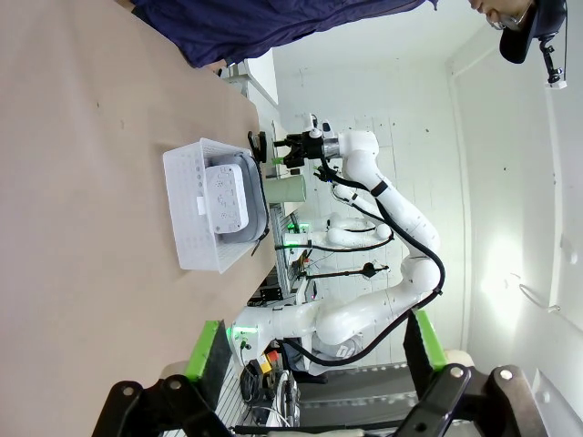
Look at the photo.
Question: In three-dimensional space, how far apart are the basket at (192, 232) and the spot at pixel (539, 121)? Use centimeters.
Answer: 263

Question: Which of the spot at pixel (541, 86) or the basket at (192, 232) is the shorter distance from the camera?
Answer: basket at (192, 232)

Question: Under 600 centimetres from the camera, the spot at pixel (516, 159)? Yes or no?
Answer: Yes

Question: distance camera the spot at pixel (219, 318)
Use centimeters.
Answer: 67

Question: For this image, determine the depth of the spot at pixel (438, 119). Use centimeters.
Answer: 364

